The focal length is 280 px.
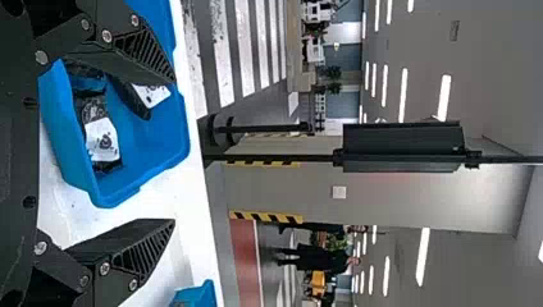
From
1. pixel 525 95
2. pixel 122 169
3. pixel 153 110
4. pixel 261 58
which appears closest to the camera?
pixel 122 169

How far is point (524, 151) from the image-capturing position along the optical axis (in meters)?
2.333

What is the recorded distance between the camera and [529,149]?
7.474 feet

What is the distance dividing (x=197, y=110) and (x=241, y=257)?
2037 millimetres

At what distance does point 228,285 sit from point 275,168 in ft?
4.890

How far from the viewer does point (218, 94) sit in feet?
8.925

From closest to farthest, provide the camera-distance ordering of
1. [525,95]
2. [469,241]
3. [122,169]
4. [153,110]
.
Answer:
[122,169] < [153,110] < [525,95] < [469,241]

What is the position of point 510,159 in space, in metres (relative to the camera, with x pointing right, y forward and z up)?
(1.348, 1.552, -0.039)

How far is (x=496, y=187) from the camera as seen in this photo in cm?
234.1

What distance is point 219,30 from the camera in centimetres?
268.3

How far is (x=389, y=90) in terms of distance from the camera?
7.443 metres

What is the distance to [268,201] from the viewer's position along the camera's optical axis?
2823 millimetres

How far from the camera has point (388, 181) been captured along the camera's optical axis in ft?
8.257

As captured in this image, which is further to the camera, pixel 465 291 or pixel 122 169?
pixel 465 291

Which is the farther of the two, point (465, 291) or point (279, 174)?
point (465, 291)

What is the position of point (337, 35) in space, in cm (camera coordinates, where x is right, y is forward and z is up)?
(265.2, 1117.3, 475.8)

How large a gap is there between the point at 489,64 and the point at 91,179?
370.5 cm

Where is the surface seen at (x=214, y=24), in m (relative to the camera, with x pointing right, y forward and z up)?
(-0.532, 2.558, 1.185)

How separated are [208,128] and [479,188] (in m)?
2.434

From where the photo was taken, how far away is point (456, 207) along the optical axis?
246.3 centimetres

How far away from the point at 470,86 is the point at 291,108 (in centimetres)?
435.6

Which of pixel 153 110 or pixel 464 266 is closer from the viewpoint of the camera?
pixel 153 110

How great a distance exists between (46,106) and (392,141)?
174.1 centimetres
